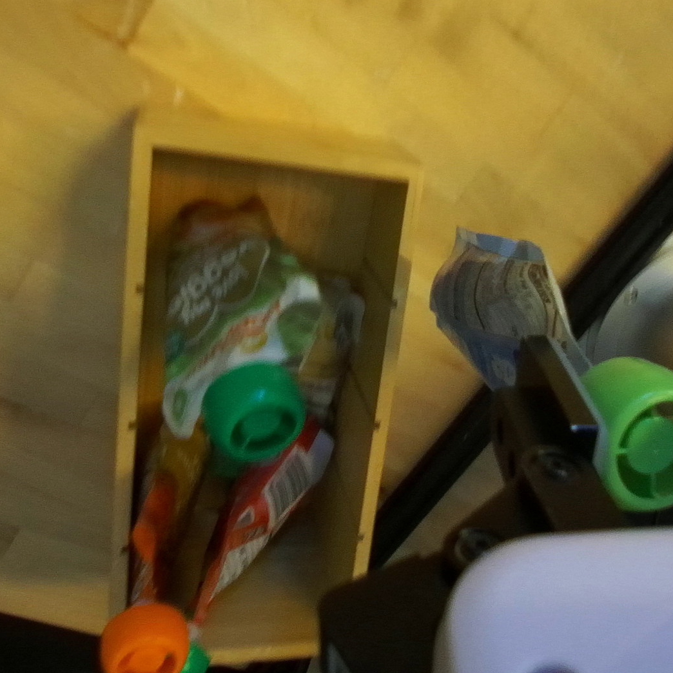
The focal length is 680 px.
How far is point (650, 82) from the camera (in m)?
0.370
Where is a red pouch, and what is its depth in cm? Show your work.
Pixel: (267, 505)
Opposite edges: (230, 499), (273, 534)
Size in the image = √((273 - 230)² + (534 - 499)²) = 55 px
Real size ≈ 3.0 cm
Depth = focal length × real size / size in the image = 680 × 3.0 / 55 = 37.1 cm
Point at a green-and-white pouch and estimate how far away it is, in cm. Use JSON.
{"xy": [245, 312], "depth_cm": 25.4}
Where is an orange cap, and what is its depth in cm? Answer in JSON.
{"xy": [146, 642], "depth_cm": 25.2}
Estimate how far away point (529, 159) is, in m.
0.375
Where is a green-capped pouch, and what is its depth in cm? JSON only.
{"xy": [498, 298], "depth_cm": 21.0}
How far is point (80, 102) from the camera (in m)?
0.312
